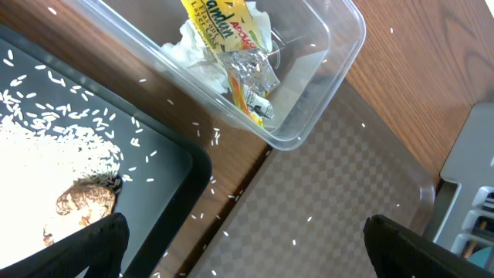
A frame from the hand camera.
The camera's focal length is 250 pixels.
- Range to the wrapper at [251, 77]?
- Approx. 234 mm
- What's the image-vertical offset of the wrapper at [251, 77] from the gripper's line in the wrist camera?
- Up 21 mm
